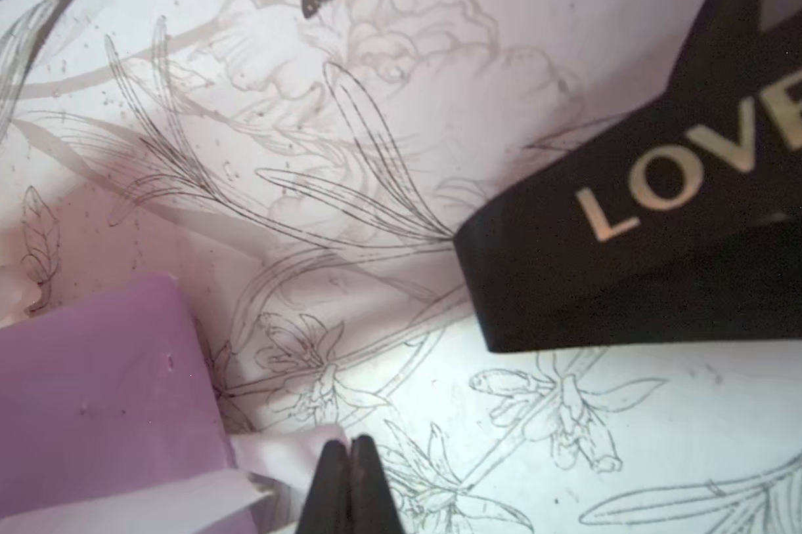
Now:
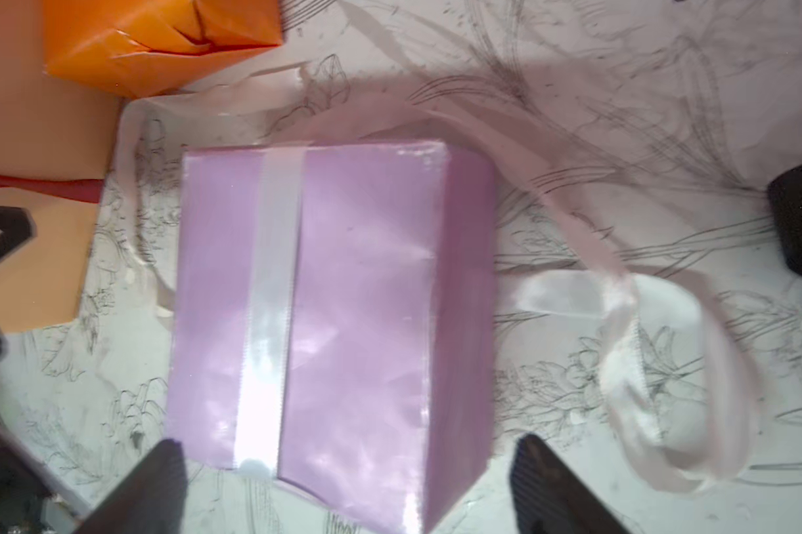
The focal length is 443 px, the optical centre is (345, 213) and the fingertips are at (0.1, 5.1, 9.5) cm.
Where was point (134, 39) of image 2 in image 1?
out of view
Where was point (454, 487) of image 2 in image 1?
out of view
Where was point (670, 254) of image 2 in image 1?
[408, 340]
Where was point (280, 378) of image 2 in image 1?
out of view
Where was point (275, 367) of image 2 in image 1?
out of view
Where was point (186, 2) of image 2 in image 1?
out of view
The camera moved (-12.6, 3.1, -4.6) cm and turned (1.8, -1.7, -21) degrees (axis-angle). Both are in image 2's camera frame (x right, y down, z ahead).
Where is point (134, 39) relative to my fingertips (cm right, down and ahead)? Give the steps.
Match in image 1: out of view, so can't triangulate
Depth by eye ≈ 24.9 cm
Right of the camera ≈ -11.9 cm
Down from the camera ≈ -9.1 cm
From the fingertips = (right, down, depth) − fingertips = (-11.9, -9.1, 24.9) − (0.1, 5.1, 9.5) = (-12.0, -14.2, 15.4) cm
Between the fingers? no
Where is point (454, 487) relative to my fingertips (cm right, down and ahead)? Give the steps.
Match in image 1: out of view, so can't triangulate
Depth by eye ≈ 16.8 cm
Right of the camera ≈ 4.1 cm
Down from the camera ≈ 9.7 cm
From the fingertips = (right, down, depth) − fingertips = (4.1, 9.7, 16.8) − (0.1, 5.1, 9.5) = (4.0, 4.6, 7.3) cm
Between the fingers? no
